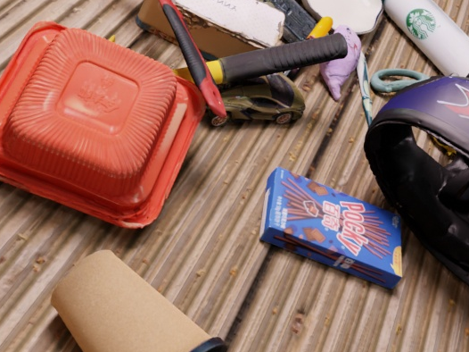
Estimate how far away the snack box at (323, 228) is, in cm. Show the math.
Endpoints: (264, 201), (401, 253)
True size ≈ 15.5 cm
Apparent size = √((401 − 264)² + (253 − 201)²) = 147 px
Focal length ≈ 820 px
Distance = focal length × true size ÷ apparent size = 820 × 15.5 ÷ 147 = 86.5 cm
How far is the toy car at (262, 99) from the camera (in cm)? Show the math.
Endpoints: (208, 114), (304, 111)
True size ≈ 11.1 cm
Apparent size = √((304 − 208)² + (114 − 111)²) = 96 px
Distance = focal length × true size ÷ apparent size = 820 × 11.1 ÷ 96 = 94.8 cm
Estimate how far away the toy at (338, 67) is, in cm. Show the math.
Endpoints: (354, 31), (331, 97)
True size ≈ 9.2 cm
Apparent size = √((354 − 331)² + (97 − 31)²) = 70 px
Distance = focal length × true size ÷ apparent size = 820 × 9.2 ÷ 70 = 107.8 cm
